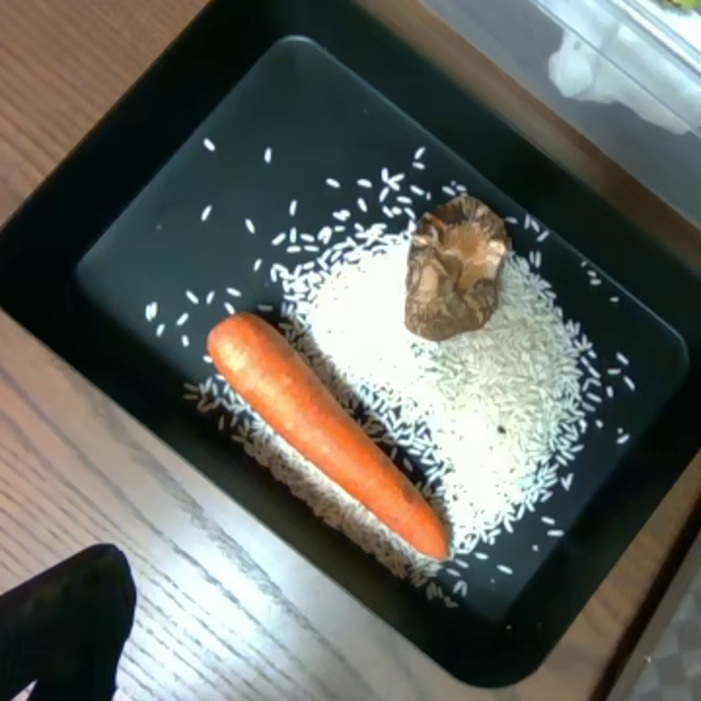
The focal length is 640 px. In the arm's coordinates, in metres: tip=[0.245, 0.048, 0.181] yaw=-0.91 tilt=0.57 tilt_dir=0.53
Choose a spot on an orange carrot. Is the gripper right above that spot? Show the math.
Orange carrot: pixel (322, 429)
Spot straight below the gripper: (397, 474)
Gap right in the image ≈ -0.031 m
Gap up in the image ≈ 0.019 m
Image right, in the arm's axes = (cos(yaw), sin(yaw)) = (cos(-0.91), sin(-0.91)) = (0.614, -0.790)
Image up, in the arm's axes = (-sin(yaw), cos(yaw)) = (0.790, 0.614)
Move = gap right × image right + gap up × image up = -0.031 × (0.614, -0.790) + 0.019 × (0.790, 0.614) = (-0.004, 0.036) m
Target = tip + move = (0.245, 0.048) + (-0.004, 0.036) = (0.241, 0.084) m
Distance to move = √((-0.004)² + 0.036²) = 0.036 m
Lined up (within 0.02 m)? 0.036 ≥ 0.02, so no
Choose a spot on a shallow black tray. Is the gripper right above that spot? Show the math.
Shallow black tray: pixel (59, 246)
Spot straight below the gripper: (397, 474)
Gap right in the image ≈ -0.148 m
Gap up in the image ≈ 0.096 m
Image right, in the arm's axes = (cos(yaw), sin(yaw)) = (cos(-0.91), sin(-0.91)) = (0.614, -0.790)
Image up, in the arm's axes = (-sin(yaw), cos(yaw)) = (0.790, 0.614)
Move = gap right × image right + gap up × image up = -0.148 × (0.614, -0.790) + 0.096 × (0.790, 0.614) = (-0.015, 0.176) m
Target = tip + move = (0.245, 0.048) + (-0.015, 0.176) = (0.230, 0.224) m
Distance to move = √((-0.015)² + 0.176²) = 0.177 m
Lined up (within 0.02 m)? 0.177 ≥ 0.02, so no
